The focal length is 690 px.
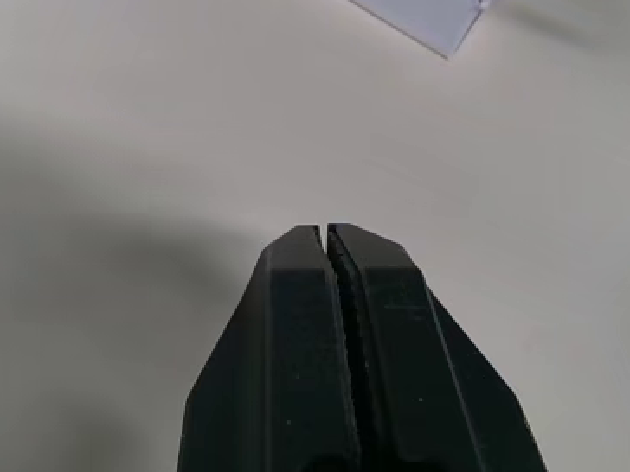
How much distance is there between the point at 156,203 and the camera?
5.93 inches

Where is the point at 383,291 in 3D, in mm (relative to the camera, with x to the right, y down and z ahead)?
(7, 6, 74)

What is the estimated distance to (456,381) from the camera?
6.7 cm

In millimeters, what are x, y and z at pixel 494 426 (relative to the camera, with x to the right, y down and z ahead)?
(16, 17, 64)

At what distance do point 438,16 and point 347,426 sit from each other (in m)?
0.147

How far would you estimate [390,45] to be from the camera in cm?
19.7

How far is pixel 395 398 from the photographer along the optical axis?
0.208ft

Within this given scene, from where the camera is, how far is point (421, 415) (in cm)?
6.3

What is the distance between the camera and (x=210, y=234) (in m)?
0.149

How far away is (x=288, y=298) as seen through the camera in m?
0.073

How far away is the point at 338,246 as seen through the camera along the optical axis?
0.085m

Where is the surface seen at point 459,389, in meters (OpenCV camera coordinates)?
(0.013, 0.014, 0.066)

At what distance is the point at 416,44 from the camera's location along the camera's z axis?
0.655ft

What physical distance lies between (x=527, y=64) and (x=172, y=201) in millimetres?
117
